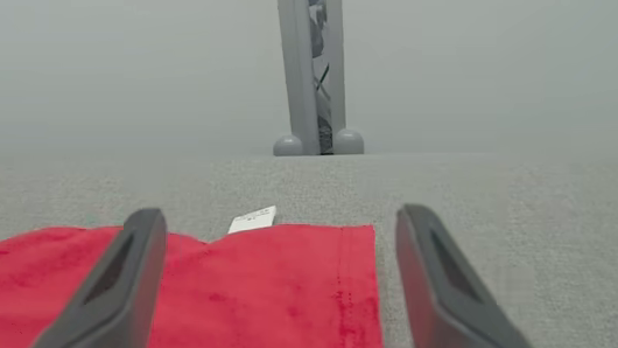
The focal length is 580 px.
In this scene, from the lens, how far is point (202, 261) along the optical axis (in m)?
0.30

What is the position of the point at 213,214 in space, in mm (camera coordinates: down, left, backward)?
(25, 61, -359)

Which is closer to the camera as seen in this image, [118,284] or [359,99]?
[118,284]

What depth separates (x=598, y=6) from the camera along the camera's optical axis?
0.64m

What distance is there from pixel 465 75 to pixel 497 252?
41.7 centimetres

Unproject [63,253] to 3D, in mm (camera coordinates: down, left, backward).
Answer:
(45, 138, -312)

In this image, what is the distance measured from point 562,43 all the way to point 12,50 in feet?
2.16

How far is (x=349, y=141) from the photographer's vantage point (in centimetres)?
74.0

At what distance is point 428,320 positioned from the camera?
8.9cm

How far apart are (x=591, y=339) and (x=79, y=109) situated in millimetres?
655

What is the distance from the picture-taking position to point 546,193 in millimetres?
367

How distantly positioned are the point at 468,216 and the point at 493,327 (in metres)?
0.27

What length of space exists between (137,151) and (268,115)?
0.19 metres

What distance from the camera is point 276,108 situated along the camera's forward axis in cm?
72.4

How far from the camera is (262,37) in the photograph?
0.68 meters

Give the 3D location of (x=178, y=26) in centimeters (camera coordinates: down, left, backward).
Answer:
(-17.6, 15.7, -67.6)

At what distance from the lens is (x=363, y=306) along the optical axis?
9.93 inches

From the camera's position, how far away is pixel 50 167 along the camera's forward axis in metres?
0.45

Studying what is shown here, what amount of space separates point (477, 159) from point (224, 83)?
0.39 meters
